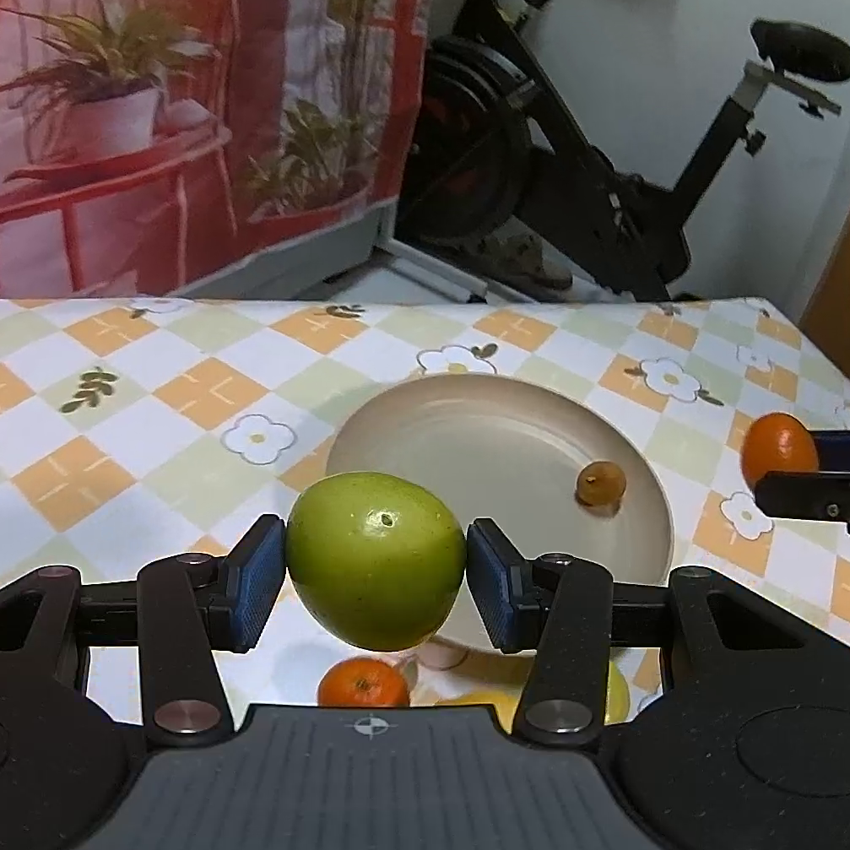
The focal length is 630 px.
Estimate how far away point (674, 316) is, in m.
0.57
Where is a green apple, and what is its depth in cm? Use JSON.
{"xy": [373, 548], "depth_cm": 13.5}
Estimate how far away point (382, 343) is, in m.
0.47
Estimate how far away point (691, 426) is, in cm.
43.1
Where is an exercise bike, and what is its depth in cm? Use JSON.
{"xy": [476, 170], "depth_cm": 135.5}
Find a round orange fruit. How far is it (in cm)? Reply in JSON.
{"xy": [776, 441], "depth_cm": 22.3}
